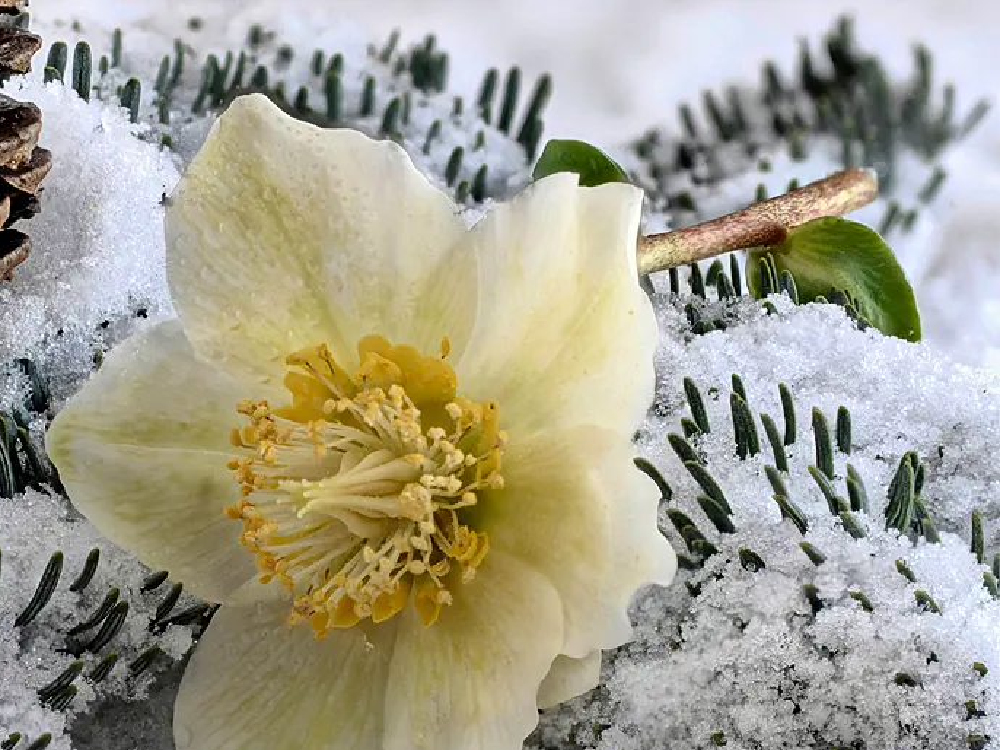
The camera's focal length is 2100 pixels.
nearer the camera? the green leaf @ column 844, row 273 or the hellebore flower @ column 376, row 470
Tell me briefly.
That's the hellebore flower.
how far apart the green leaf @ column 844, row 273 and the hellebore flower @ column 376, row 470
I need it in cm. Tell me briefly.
I get 7 centimeters.
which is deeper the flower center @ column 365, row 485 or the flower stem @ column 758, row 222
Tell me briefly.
The flower stem is the more distant one.
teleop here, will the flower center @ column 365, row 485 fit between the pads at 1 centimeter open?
no
